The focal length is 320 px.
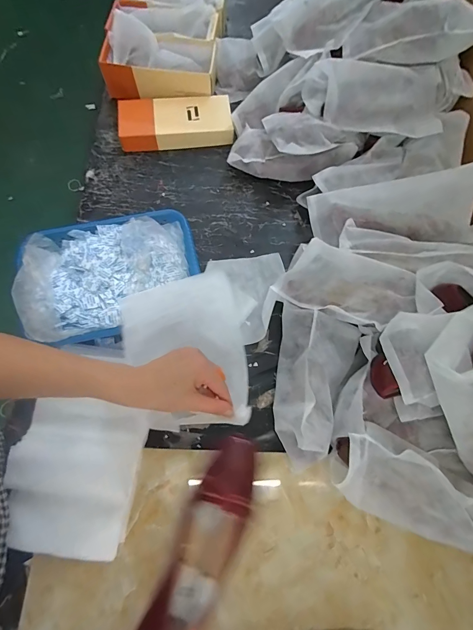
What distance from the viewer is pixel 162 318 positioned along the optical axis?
1.687 feet

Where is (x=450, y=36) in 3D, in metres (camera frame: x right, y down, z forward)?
(0.437, -0.569, 0.644)

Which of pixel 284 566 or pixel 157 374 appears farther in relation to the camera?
pixel 284 566

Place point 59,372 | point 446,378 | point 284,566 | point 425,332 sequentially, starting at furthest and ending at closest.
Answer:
point 284,566
point 425,332
point 446,378
point 59,372

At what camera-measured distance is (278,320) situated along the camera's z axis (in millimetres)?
669

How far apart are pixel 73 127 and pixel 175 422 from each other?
222.8 cm

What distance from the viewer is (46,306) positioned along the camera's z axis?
0.562 m

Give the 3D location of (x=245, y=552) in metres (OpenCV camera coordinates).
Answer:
(0.015, 0.384, 0.515)

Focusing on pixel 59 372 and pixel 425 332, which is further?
pixel 425 332

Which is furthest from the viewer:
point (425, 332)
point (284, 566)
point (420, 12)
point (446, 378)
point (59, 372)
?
point (420, 12)

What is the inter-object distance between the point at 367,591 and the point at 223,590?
8.95 inches

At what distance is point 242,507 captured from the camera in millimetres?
326

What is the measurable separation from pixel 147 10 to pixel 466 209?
0.942 m

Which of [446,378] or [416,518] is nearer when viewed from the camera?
[446,378]

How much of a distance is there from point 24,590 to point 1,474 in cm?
18.7

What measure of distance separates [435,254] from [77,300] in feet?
2.089

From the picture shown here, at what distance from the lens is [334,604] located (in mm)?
502

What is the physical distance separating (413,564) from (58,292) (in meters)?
0.756

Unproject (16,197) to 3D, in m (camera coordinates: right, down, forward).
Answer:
(-1.522, -0.815, 2.201)

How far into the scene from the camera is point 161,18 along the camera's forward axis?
0.850 meters

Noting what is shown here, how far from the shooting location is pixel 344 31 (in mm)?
685

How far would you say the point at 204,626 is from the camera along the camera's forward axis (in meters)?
0.474

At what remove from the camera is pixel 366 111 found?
688 millimetres
